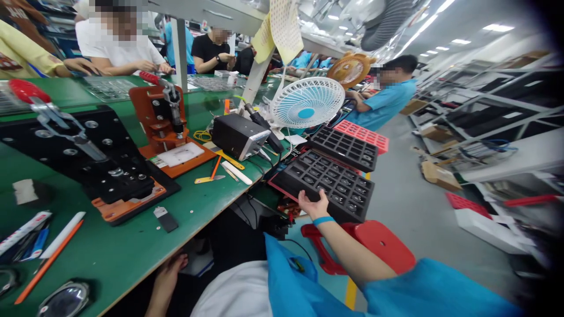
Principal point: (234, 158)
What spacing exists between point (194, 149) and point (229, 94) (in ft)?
3.069

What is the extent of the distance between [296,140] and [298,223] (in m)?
0.957

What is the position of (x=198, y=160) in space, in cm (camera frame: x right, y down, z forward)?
(-10.8, 0.9, 41.8)

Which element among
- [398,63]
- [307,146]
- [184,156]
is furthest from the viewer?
[398,63]

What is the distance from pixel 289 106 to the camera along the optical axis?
0.437 m

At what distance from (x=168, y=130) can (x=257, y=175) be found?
30.4 centimetres

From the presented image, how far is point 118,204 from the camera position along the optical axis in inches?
11.05

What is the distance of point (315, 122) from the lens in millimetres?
506

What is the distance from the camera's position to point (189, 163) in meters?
0.401

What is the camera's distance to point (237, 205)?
1.107 meters

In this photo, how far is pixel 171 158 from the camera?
0.394 metres

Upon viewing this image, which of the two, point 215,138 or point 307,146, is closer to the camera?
point 215,138

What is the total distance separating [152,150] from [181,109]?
0.178 m

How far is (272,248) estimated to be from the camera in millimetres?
415

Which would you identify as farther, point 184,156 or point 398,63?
point 398,63

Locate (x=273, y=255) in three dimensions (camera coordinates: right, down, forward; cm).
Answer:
(10.7, 35.3, 37.6)

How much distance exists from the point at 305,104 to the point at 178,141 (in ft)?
1.318

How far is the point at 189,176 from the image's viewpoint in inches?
15.15

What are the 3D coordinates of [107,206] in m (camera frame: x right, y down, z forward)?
(-0.254, 0.130, 0.276)

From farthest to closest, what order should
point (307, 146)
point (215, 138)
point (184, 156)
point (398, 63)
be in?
1. point (398, 63)
2. point (307, 146)
3. point (215, 138)
4. point (184, 156)

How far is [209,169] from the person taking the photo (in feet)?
1.364

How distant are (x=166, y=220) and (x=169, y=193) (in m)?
0.076
